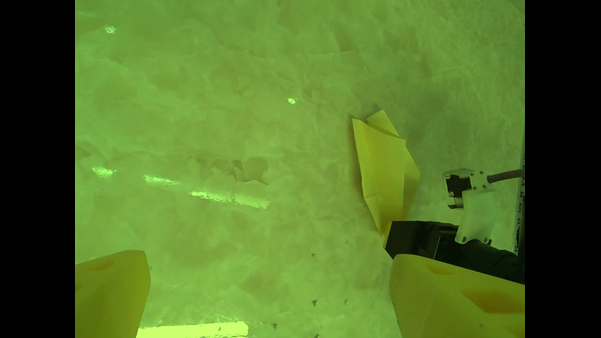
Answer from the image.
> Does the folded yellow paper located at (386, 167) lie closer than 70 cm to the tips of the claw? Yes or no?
Yes
